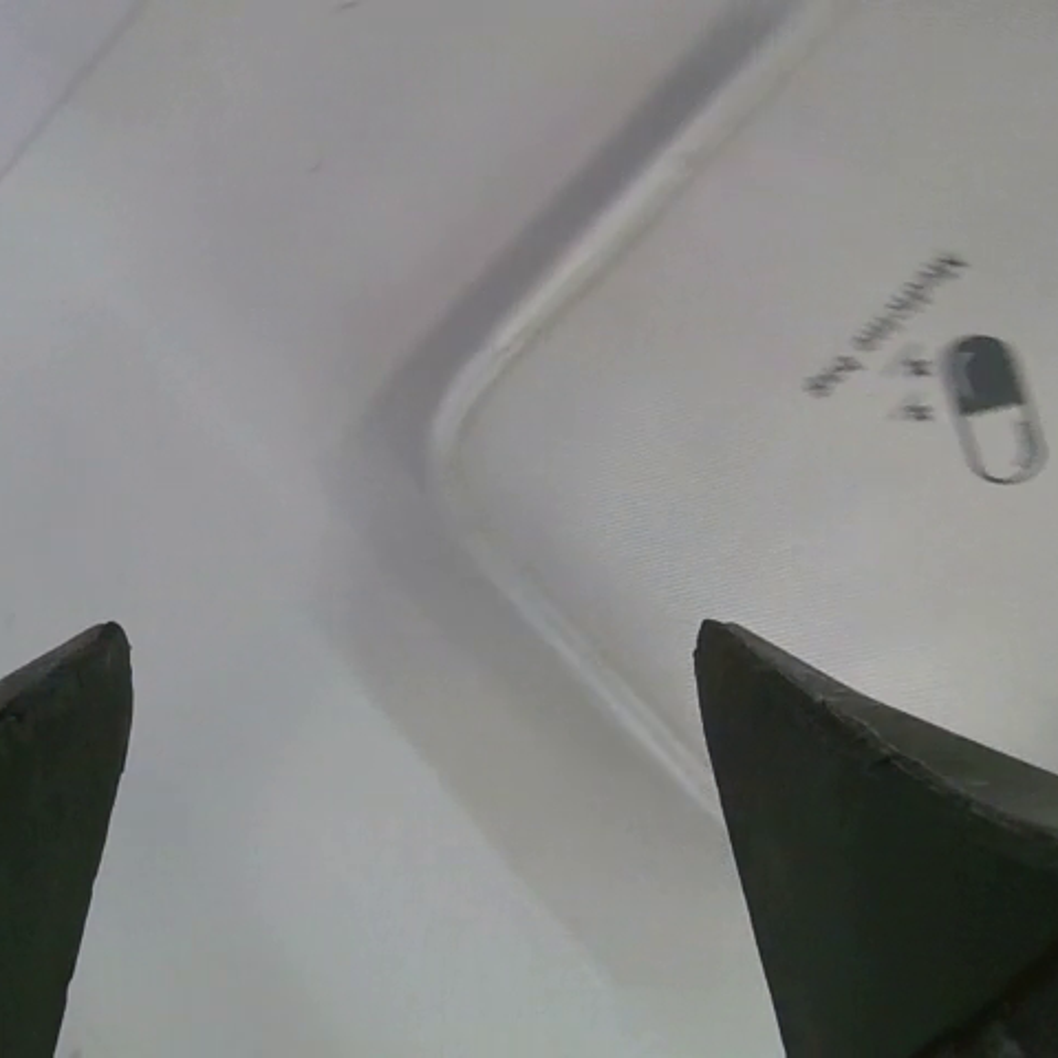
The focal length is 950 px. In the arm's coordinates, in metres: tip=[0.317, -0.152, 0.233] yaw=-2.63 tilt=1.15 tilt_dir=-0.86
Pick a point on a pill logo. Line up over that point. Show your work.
Pill logo: at (995, 413)
Where the gripper would land: (620, 697)
Gap right in the picture ≈ 0.105 m
Gap up in the picture ≈ 0.071 m
Picture right, in the arm's axes = (cos(yaw), sin(yaw)) = (cos(-2.63), sin(-2.63)) = (-0.872, -0.490)
Picture up, in the arm's axes = (-sin(yaw), cos(yaw)) = (0.490, -0.872)
Move = gap right * picture right + gap up * picture up = 0.105 * (-0.872, -0.490) + 0.071 * (0.490, -0.872) = (-0.057, -0.113) m
Goal = tip + move = (0.317, -0.152) + (-0.057, -0.113) = (0.260, -0.265) m
Distance to move = sqrt((-0.057)^2 + (-0.113)^2) = 0.127 m
Lined up already (within 0.02 m)? 0.127 >= 0.02, so no
